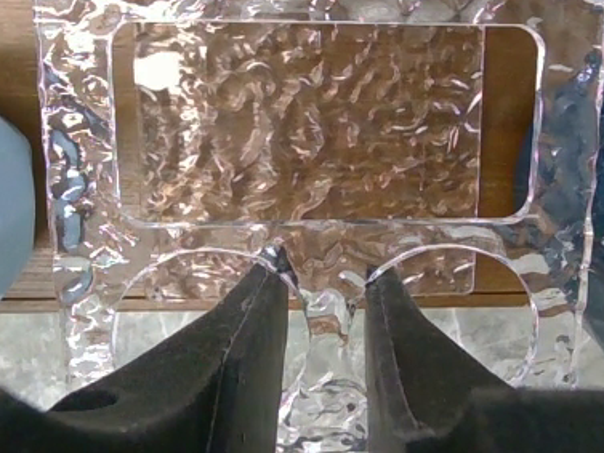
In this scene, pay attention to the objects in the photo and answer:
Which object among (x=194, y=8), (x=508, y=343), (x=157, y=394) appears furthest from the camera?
(x=508, y=343)

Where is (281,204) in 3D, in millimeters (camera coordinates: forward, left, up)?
(140, 4, 5)

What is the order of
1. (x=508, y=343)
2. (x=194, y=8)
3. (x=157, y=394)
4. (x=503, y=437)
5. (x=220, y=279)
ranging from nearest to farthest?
(x=503, y=437)
(x=157, y=394)
(x=194, y=8)
(x=220, y=279)
(x=508, y=343)

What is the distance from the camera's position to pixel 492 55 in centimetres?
12.9

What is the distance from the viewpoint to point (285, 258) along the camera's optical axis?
0.472 feet

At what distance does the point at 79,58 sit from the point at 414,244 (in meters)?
0.074

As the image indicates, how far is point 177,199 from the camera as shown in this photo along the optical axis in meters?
0.136

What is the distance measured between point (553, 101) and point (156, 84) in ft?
0.247

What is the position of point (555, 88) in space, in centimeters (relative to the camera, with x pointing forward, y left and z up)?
(13.0, -4.9, 2.7)

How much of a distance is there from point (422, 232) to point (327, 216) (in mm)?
20

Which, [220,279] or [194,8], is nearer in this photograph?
[194,8]

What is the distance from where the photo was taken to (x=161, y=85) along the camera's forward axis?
0.418ft

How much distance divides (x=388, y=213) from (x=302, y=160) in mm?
21

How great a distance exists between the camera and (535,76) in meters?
0.129

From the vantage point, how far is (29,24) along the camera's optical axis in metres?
0.197

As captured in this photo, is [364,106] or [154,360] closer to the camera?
[154,360]

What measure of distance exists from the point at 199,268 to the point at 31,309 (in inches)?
4.22

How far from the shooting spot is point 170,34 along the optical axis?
124mm

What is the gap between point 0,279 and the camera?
16.7cm

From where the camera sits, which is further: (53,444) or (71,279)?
(71,279)

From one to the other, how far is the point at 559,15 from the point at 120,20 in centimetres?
8.0

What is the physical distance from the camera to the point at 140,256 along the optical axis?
13.8 centimetres

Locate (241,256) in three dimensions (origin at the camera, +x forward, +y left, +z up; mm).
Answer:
(142, 12, -6)
